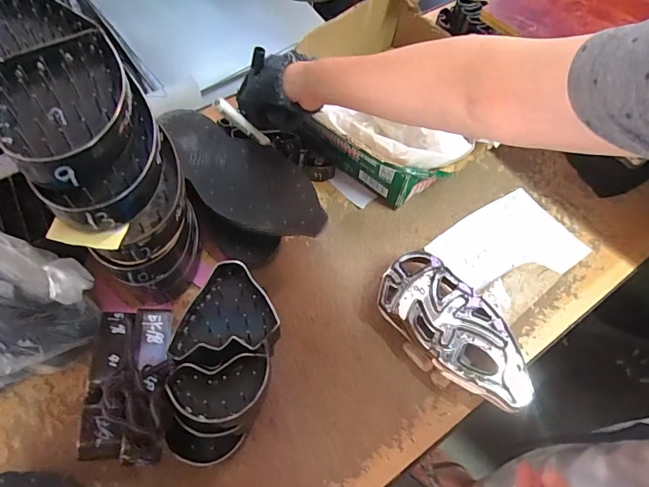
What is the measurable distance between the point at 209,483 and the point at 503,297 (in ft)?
1.346

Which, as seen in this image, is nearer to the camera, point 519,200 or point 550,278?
point 550,278

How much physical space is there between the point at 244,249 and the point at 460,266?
0.297 m

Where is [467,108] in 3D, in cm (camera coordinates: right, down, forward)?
(12.0, -11.4, 34.1)

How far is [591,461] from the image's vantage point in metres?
0.492

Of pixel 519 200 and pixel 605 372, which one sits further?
pixel 605 372

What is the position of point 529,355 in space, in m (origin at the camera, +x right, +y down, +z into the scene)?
(0.257, 0.141, 0.508)

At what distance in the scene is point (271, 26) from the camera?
145.0 centimetres

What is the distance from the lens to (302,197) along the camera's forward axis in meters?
0.512

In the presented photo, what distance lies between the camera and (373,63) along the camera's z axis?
0.400 metres

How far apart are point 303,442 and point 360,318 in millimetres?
159

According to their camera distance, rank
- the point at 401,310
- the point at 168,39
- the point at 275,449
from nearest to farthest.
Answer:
1. the point at 275,449
2. the point at 401,310
3. the point at 168,39

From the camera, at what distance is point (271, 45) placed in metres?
1.500

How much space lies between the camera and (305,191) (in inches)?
20.28

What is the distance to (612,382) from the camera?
49.44 inches

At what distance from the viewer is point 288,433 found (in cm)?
45.4

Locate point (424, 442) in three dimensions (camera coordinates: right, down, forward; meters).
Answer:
(0.113, 0.224, 0.456)

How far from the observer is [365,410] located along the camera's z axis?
0.473 meters

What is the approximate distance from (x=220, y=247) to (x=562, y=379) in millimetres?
1262

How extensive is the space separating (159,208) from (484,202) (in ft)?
1.532

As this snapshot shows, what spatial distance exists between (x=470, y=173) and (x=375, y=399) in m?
0.377

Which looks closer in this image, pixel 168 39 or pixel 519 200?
pixel 519 200

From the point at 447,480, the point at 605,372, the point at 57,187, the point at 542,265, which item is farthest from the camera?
the point at 605,372
